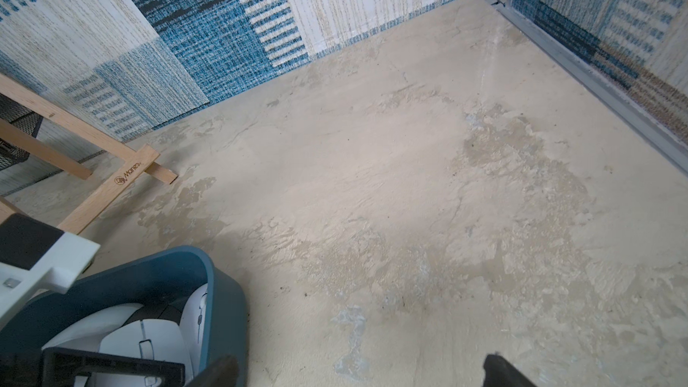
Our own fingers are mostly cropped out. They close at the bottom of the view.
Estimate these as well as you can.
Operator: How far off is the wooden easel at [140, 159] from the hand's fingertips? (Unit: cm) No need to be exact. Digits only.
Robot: 41
